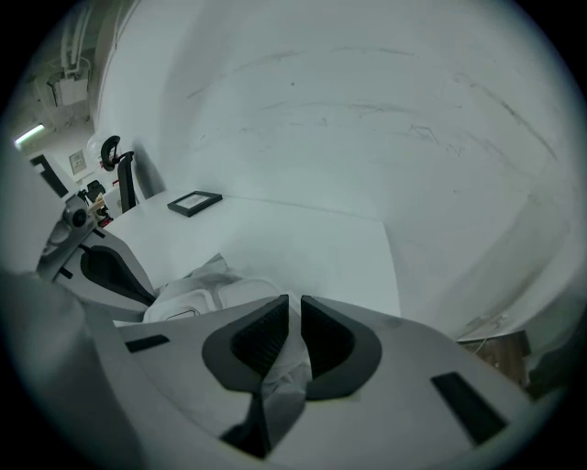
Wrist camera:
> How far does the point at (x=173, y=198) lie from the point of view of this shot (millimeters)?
426mm
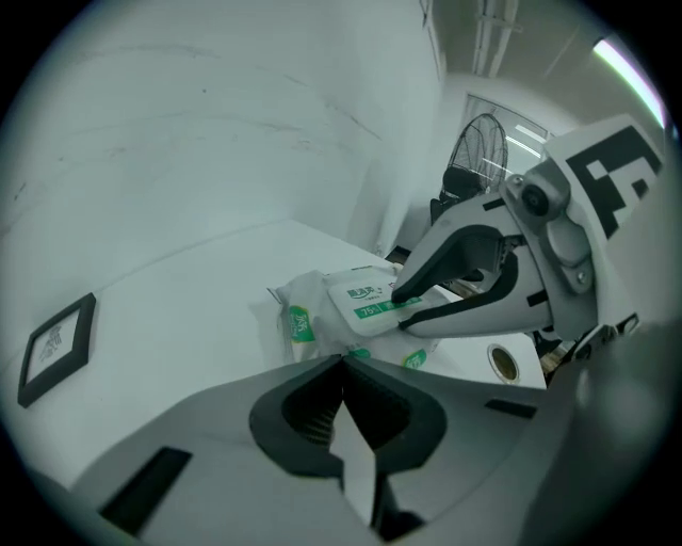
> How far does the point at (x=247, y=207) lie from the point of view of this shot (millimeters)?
295mm
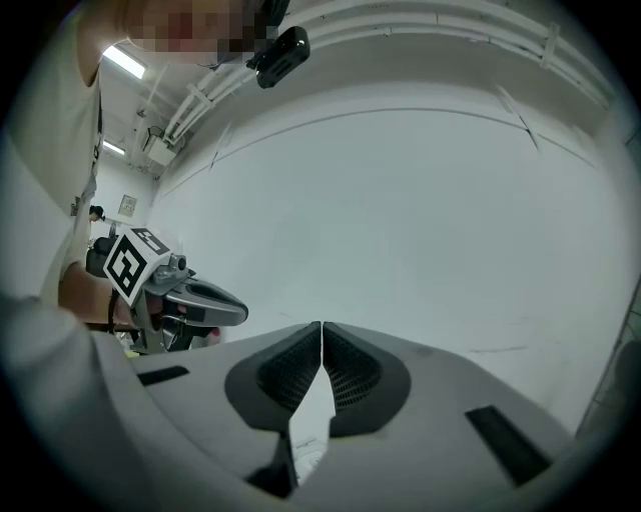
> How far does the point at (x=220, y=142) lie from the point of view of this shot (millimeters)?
1287mm
